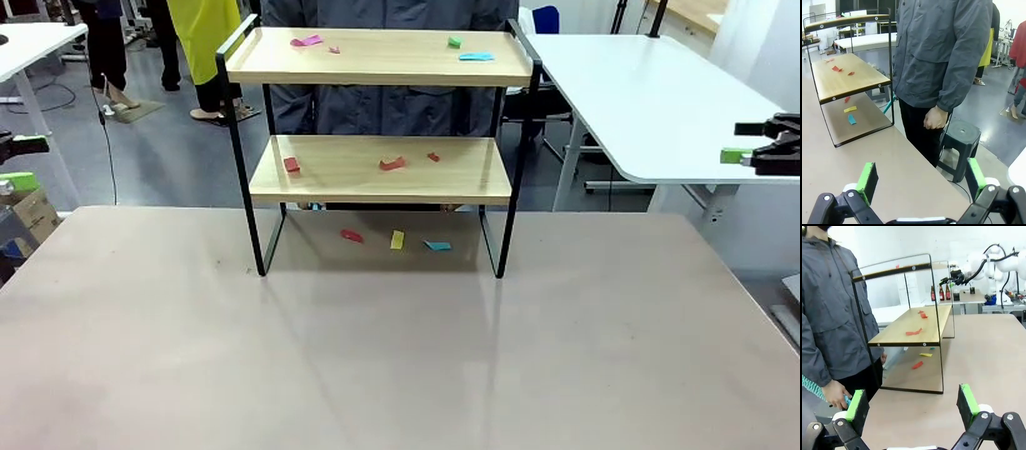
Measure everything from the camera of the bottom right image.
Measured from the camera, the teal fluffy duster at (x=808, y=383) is 0.607 meters away.
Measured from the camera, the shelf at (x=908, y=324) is 0.559 meters away.
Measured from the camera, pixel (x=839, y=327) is 0.596 meters away.
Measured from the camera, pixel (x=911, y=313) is 0.692 meters away.
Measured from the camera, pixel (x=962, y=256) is 3.072 meters away.
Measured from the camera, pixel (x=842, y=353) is 0.619 meters away.
